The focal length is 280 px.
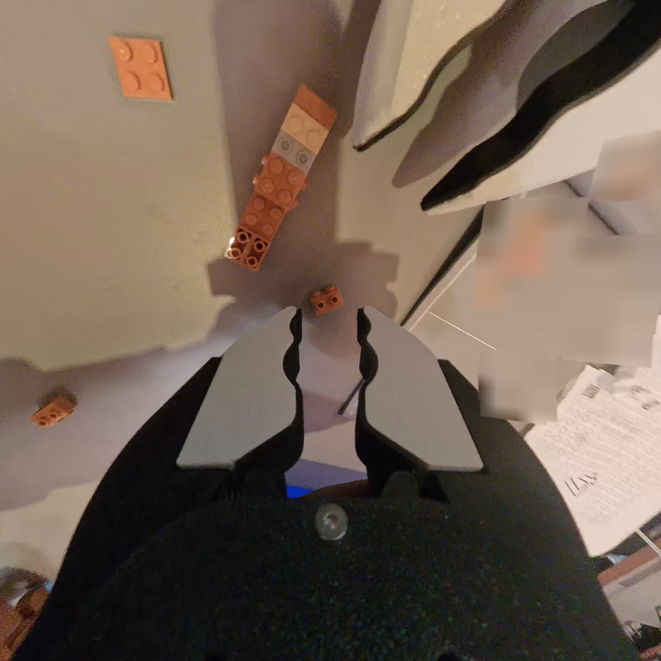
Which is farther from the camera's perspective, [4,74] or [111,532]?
[4,74]

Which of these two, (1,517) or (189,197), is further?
(1,517)

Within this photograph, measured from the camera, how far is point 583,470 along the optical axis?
25.5 centimetres

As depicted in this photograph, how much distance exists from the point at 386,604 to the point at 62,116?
0.175 m

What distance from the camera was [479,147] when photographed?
89 millimetres

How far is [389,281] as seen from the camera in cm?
16.1

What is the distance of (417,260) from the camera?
0.158 metres

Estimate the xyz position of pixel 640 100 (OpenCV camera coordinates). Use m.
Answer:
(0.072, -0.053, 0.064)

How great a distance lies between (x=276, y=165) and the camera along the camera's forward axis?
0.359 ft

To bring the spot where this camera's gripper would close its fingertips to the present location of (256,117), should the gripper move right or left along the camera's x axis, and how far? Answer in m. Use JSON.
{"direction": "left", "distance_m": 0.030}

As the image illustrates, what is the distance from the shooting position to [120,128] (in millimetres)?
109

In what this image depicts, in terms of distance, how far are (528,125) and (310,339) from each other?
130mm

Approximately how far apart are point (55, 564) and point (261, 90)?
35.6 cm

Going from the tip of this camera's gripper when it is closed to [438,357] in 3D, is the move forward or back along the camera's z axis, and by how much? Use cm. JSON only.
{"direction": "forward", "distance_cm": 4.6}

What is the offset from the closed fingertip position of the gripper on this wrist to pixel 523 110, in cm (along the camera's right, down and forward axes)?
(5.6, -5.4, -6.4)

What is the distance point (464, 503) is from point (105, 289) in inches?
6.57

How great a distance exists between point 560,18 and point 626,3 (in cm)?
7.2

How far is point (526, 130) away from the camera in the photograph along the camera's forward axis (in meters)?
0.077

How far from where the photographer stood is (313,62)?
0.364 ft

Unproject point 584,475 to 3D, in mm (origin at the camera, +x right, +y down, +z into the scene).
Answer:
(236, 135, 258)

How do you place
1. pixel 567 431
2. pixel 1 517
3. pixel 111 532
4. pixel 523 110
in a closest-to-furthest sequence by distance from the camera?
pixel 111 532
pixel 523 110
pixel 1 517
pixel 567 431

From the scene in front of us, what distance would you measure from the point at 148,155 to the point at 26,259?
7.3 centimetres

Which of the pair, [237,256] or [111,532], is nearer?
[111,532]

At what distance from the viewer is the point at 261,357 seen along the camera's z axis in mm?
94

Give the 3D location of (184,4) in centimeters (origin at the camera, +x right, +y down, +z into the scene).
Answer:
(-5.1, -11.5, 9.7)

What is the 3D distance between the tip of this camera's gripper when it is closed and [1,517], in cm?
26.4

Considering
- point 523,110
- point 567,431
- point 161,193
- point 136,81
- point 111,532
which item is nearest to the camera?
point 111,532
